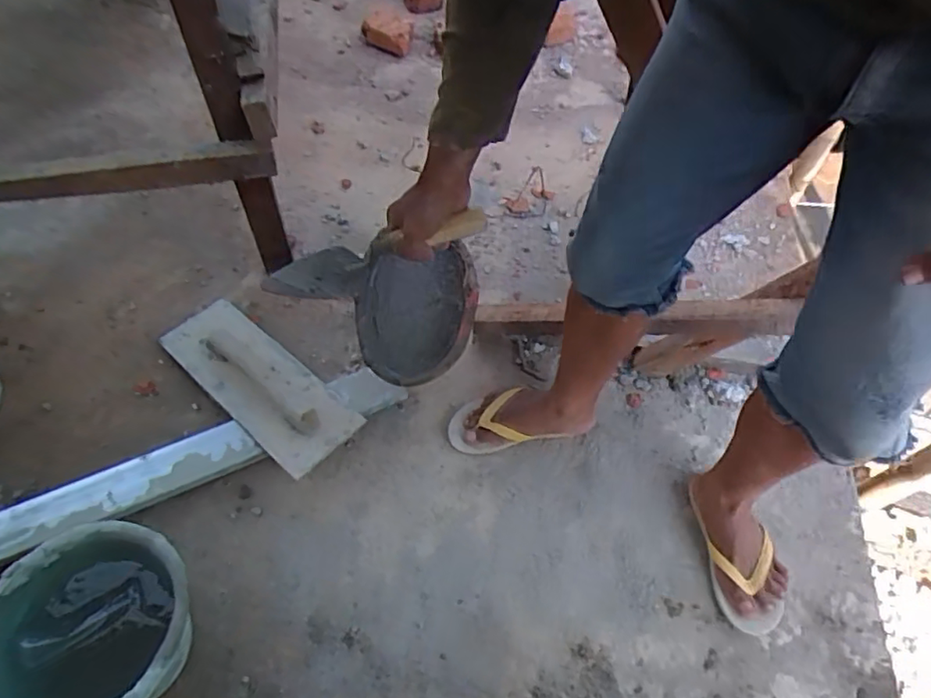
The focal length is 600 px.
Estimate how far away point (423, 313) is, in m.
0.904
